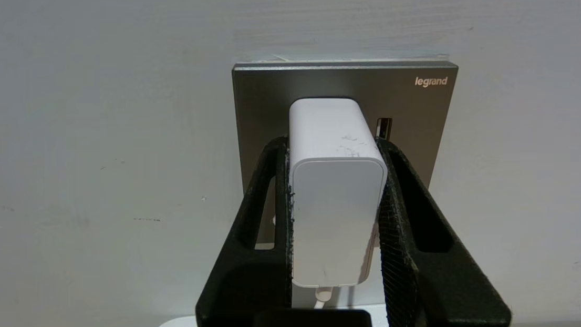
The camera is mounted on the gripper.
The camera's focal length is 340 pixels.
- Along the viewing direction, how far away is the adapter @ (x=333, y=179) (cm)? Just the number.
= 10.4
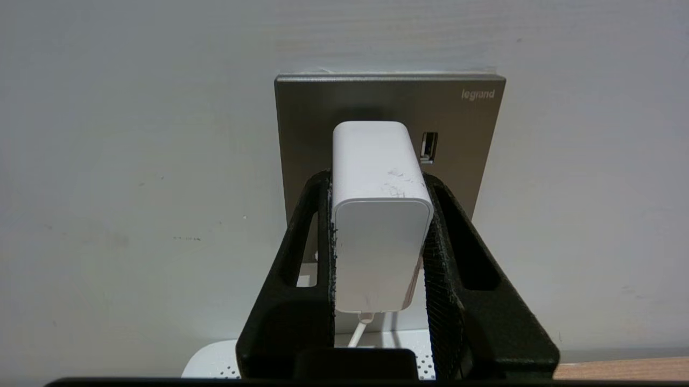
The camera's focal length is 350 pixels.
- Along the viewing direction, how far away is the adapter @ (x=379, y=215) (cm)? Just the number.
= 11.1
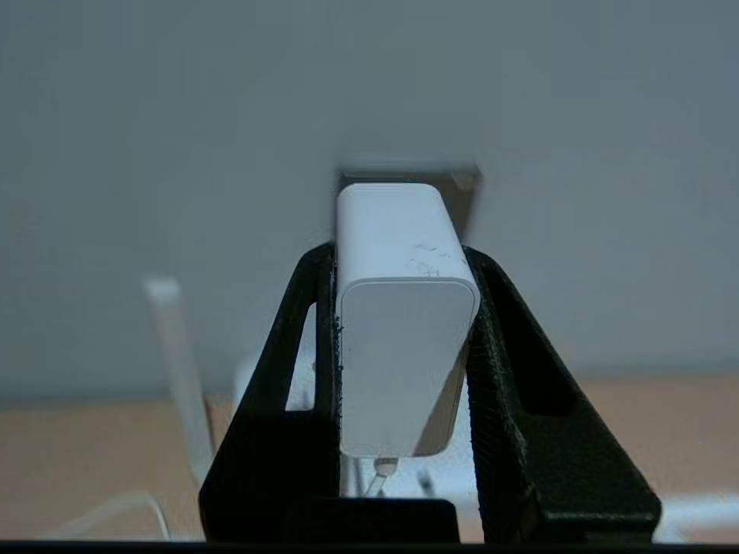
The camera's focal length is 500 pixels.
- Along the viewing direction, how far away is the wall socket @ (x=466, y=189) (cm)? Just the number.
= 30.3
